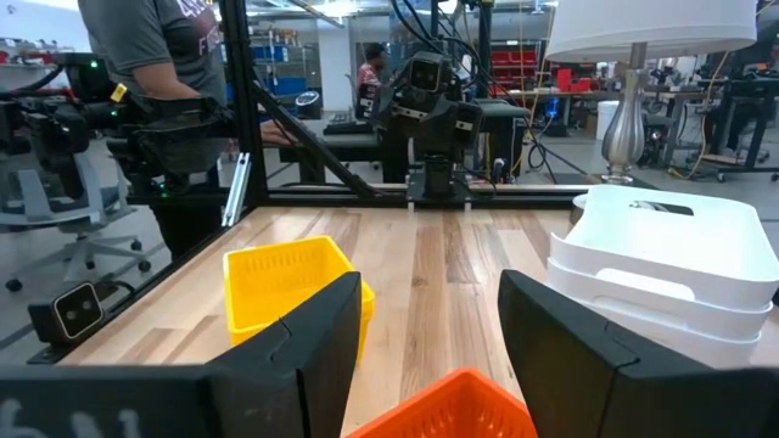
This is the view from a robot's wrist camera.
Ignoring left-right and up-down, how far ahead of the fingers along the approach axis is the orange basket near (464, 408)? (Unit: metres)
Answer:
0.098 metres
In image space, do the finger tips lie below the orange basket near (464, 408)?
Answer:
No
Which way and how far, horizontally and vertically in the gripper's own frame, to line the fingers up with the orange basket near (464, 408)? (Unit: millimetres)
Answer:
Right: 35 millimetres / down: 145 millimetres
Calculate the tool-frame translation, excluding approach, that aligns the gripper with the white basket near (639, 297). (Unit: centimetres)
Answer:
Right: 16.1 centimetres / down: 9.0 centimetres
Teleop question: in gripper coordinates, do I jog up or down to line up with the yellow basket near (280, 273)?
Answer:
Down
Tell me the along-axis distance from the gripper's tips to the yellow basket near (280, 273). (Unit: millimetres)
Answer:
296 millimetres
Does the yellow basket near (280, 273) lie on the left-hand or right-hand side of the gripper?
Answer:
Left
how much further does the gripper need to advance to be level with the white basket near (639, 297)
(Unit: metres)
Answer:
0.141 metres
